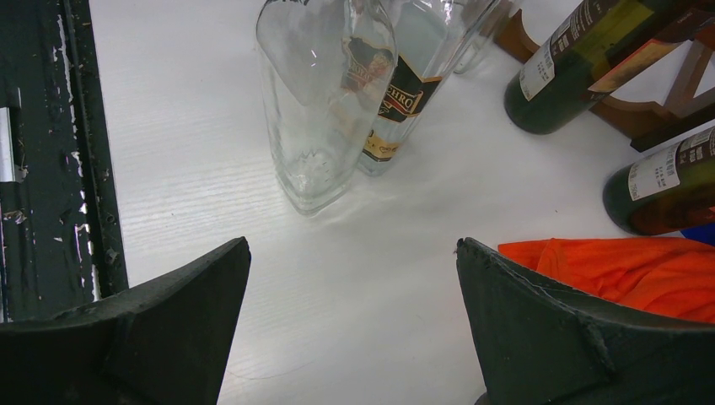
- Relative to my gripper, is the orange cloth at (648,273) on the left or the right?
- right
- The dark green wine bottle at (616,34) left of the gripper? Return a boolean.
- false
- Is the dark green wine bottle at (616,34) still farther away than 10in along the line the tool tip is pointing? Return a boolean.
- false
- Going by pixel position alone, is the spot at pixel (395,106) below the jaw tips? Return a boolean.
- false
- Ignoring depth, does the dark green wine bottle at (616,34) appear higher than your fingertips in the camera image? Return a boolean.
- true
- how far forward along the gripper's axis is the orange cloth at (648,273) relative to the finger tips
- around 7.2cm
